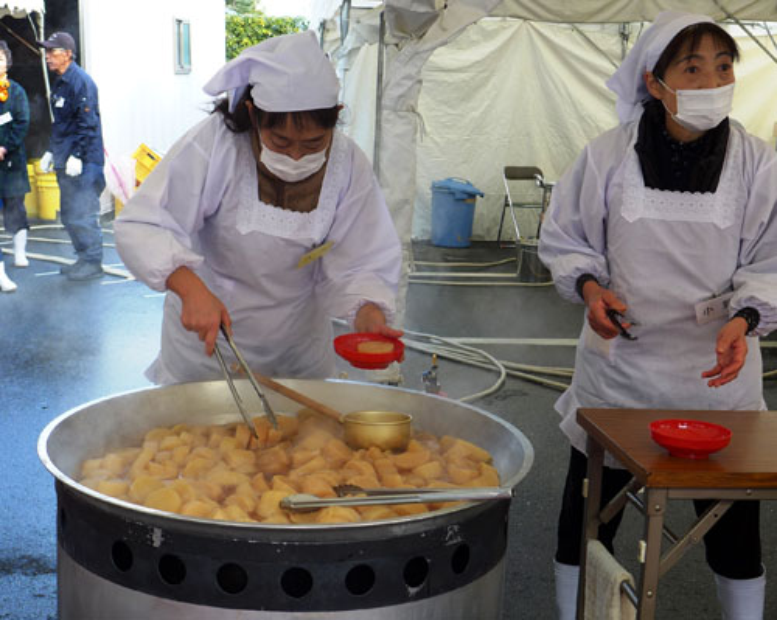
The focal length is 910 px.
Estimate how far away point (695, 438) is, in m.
1.800
